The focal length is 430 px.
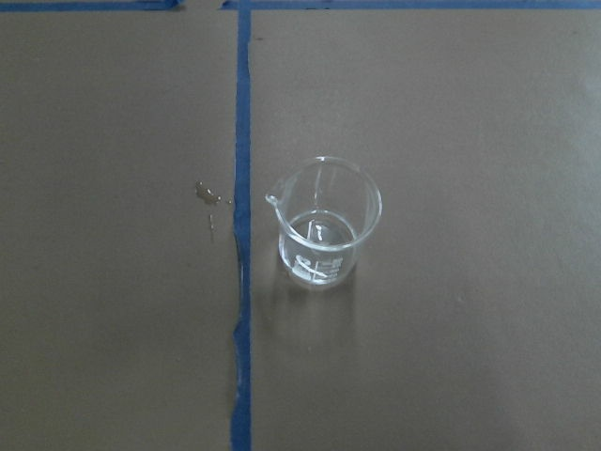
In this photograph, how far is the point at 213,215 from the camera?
0.863 feet

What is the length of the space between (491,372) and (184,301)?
17.0cm

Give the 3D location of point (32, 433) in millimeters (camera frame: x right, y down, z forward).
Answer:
(-131, 102, 209)

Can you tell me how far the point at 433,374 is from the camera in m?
0.229

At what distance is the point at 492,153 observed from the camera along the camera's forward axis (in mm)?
292

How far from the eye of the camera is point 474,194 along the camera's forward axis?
277 millimetres

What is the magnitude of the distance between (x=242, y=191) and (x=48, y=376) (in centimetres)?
14.4

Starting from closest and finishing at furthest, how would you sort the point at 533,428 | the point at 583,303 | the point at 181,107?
the point at 533,428 → the point at 583,303 → the point at 181,107

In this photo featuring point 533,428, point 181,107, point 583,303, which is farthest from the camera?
point 181,107

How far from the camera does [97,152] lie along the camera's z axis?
0.279 metres

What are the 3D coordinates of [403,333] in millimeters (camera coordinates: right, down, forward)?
(56, 60, 238)

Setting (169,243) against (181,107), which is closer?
(169,243)

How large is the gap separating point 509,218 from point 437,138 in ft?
0.231

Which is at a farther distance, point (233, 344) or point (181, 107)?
point (181, 107)

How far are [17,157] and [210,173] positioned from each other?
0.405 feet

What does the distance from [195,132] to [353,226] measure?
12.3cm

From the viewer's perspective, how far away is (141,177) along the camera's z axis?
273 millimetres

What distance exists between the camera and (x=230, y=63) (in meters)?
0.316

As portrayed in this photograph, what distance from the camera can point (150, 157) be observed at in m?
0.279

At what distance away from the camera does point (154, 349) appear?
22.9 cm

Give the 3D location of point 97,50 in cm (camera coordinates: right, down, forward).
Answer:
(-15.0, -12.7, 31.7)

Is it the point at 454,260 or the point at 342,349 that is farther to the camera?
the point at 454,260

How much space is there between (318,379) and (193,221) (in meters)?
0.116
